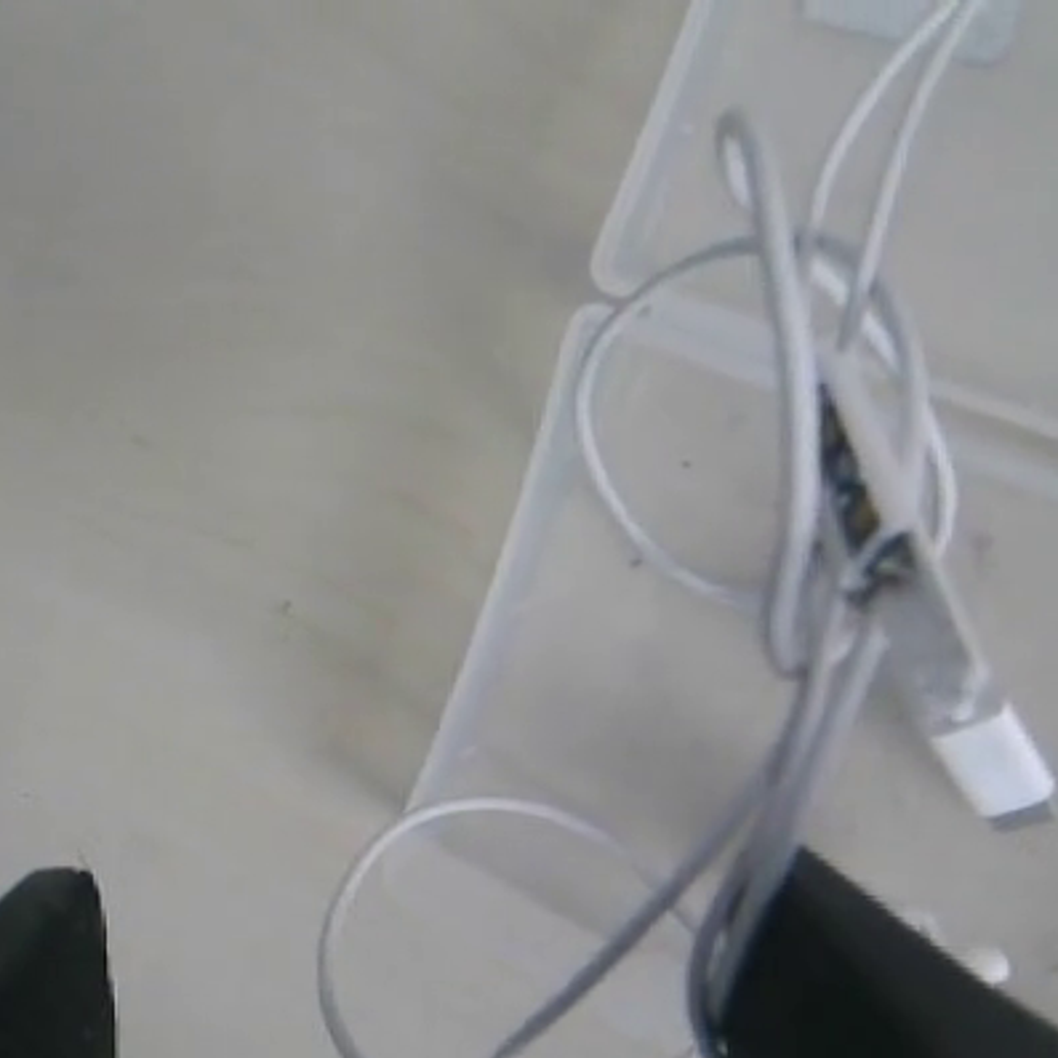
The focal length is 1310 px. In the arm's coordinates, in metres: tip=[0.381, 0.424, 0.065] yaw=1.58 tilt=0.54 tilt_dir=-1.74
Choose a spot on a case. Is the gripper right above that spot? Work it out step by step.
Case: pixel (584, 560)
Spot straight below the gripper: (688, 699)
Gap right in the picture ≈ -0.017 m
Gap up in the picture ≈ 0.017 m
Picture right, in the arm's axes = (cos(yaw), sin(yaw)) = (cos(1.58), sin(1.58)) = (-0.009, 1.000)
Picture up, in the arm's axes = (-sin(yaw), cos(yaw)) = (-1.000, -0.009)
Move = gap right × picture right + gap up × picture up = -0.017 × (-0.009, 1.000) + 0.017 × (-1.000, -0.009) = (-0.017, -0.017) m
Target = tip + move = (0.381, 0.424) + (-0.017, -0.017) = (0.364, 0.407) m
Distance to move = √((-0.017)² + (-0.017)²) = 0.024 m
Lined up (within 0.02 m)? 0.024 ≥ 0.02, so no
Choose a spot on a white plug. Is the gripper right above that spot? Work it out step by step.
White plug: pixel (990, 768)
Spot straight below the gripper: (688, 699)
Gap right in the picture ≈ 0.040 m
Gap up in the picture ≈ -0.001 m
Picture right, in the arm's axes = (cos(yaw), sin(yaw)) = (cos(1.58), sin(1.58)) = (-0.009, 1.000)
Picture up, in the arm's axes = (-sin(yaw), cos(yaw)) = (-1.000, -0.009)
Move = gap right × picture right + gap up × picture up = 0.040 × (-0.009, 1.000) + (-0.001) × (-1.000, -0.009) = (0.001, 0.040) m
Target = tip + move = (0.381, 0.424) + (0.001, 0.040) = (0.382, 0.464) m
Distance to move = √(0.001² + 0.040²) = 0.040 m
Lined up (within 0.02 m)? 0.040 ≥ 0.02, so no
